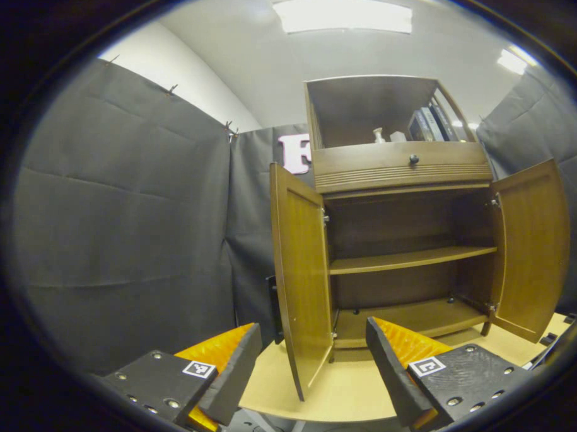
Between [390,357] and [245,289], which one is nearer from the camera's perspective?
[390,357]

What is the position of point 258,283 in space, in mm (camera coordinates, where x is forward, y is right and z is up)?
(1026, -170, -408)

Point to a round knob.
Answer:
(413,160)

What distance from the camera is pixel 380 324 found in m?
0.115

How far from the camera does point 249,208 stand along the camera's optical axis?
43.96 inches

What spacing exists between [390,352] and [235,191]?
115.7 cm

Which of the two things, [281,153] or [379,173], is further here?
[281,153]

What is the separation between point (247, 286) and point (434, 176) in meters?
1.024

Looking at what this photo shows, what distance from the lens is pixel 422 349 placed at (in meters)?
0.070

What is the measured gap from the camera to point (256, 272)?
3.406 feet

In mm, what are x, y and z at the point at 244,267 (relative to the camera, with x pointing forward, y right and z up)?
(1049, -245, -318)

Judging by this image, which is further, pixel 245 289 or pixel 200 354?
pixel 245 289

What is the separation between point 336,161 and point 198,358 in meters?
0.498

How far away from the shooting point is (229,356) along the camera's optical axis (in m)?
0.088

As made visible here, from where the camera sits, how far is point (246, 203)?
1125 millimetres

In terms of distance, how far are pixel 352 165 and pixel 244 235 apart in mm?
781

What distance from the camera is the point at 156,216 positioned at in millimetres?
699

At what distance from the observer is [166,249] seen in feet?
2.333
